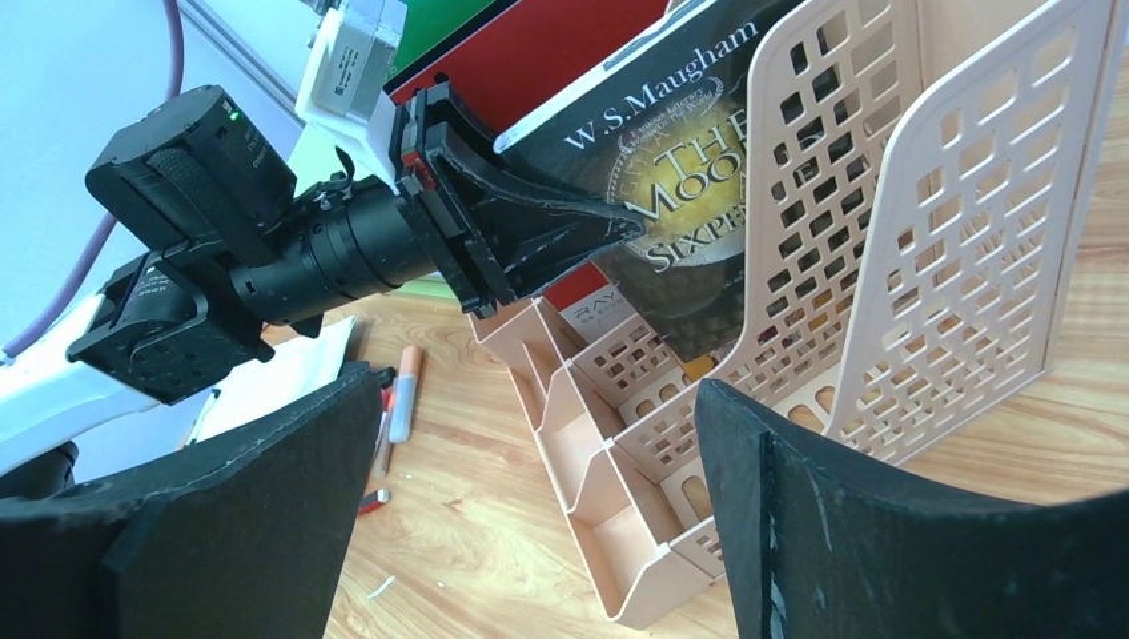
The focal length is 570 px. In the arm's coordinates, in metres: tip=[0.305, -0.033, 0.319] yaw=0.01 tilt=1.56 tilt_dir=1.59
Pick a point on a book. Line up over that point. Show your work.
Book: at (633, 140)
Going straight down, the gripper lands at: (777, 613)
Gap right in the image ≈ 0.021 m (measured parallel to the ground, though from here the point appears left of the landing spot)
Gap up in the image ≈ 0.156 m
Image right, in the arm's axes = (cos(yaw), sin(yaw)) = (cos(0.01), sin(0.01)) = (1.000, 0.010)
Image up, in the arm's axes = (-sin(yaw), cos(yaw)) = (-0.010, 1.000)
Move = gap right × image right + gap up × image up = 0.021 × (1.000, 0.010) + 0.156 × (-0.010, 1.000) = (0.019, 0.156) m
New position = tip + move = (0.305, -0.033) + (0.019, 0.156) = (0.324, 0.123) m
Distance to move = √(0.019² + 0.156²) = 0.157 m
Lined up before the move (within 0.02 m)? 0.157 ≥ 0.02, so no
